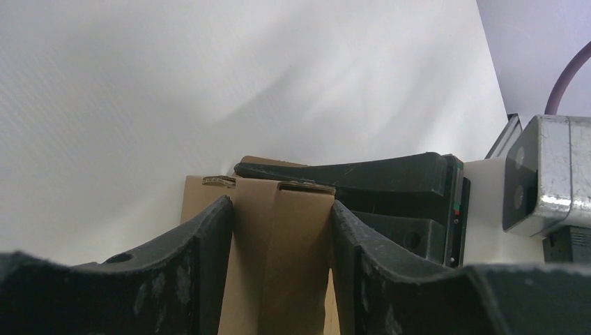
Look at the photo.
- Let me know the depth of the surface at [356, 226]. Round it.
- 11 cm.
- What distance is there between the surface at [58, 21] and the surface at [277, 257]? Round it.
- 20 cm.
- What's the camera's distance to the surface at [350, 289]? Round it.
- 10 cm.
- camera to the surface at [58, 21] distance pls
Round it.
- 18 cm.
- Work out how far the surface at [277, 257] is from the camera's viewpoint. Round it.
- 12 cm.
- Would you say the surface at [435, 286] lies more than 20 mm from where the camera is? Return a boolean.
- True
